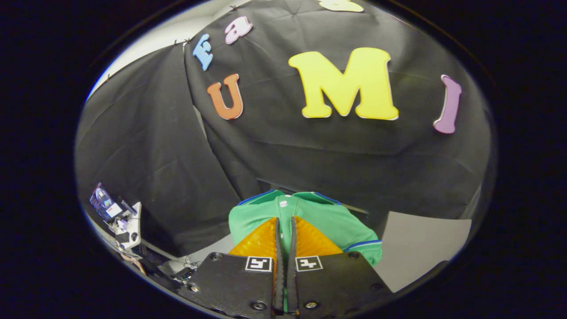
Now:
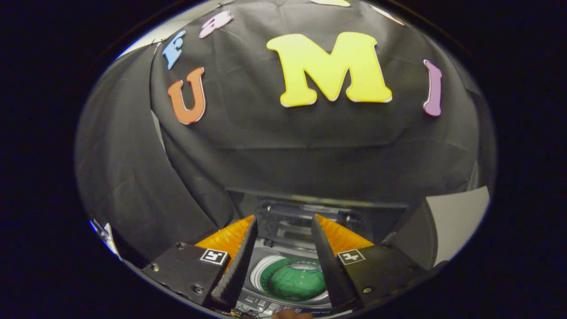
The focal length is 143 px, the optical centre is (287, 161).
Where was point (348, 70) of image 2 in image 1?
[359, 89]
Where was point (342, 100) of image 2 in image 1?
[352, 116]
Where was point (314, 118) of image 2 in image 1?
[329, 128]
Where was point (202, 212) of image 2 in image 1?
[233, 191]
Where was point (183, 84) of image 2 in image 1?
[221, 86]
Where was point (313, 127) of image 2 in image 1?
[329, 135]
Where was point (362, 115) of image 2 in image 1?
[370, 129]
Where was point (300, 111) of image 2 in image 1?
[318, 121]
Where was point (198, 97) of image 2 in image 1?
[236, 99]
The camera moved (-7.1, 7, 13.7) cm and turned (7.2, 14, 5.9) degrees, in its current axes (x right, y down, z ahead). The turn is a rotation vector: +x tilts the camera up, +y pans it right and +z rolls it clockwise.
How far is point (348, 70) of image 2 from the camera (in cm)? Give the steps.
Same point in image 1: (359, 89)
Lens distortion: too large to triangulate
Depth ≈ 32.4 cm
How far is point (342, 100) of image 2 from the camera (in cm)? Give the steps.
Same point in image 1: (352, 116)
Lens distortion: too large to triangulate
Depth ≈ 39.5 cm
